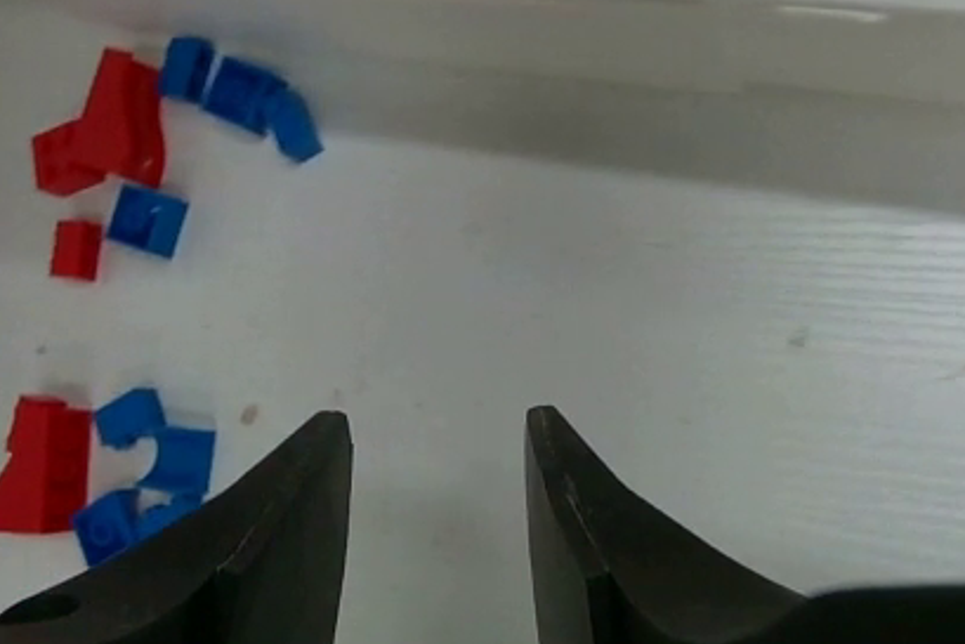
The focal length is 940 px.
**Question:** Should a planner that only sees the left half of the picture be able to grasp the square blue brick at (x=189, y=55)?
**Answer:** yes

**Question:** Within the frame, could more equal-width items be lined up side by side to the right of the square blue brick at (x=189, y=55) than to its left?
**Answer:** yes

**Question:** If y increases upward from the bottom of the image, is the y of the small blue brick at (x=130, y=418) minus the y of the square blue brick at (x=189, y=55) negative or positive?
**Answer:** negative

